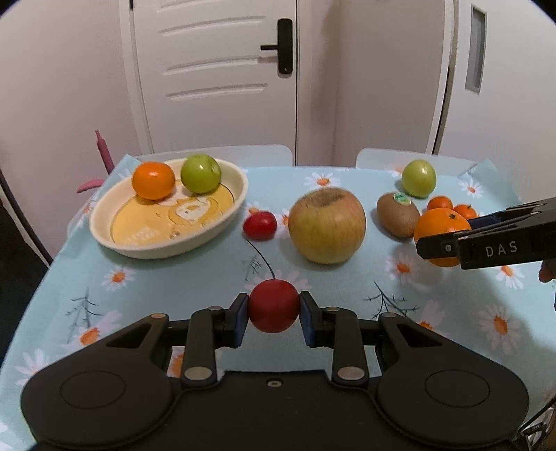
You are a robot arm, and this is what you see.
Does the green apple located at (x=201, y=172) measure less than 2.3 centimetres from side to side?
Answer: Nope
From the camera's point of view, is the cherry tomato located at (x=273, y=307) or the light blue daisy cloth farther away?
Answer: The light blue daisy cloth
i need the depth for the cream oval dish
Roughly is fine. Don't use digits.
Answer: Twenty-eight centimetres
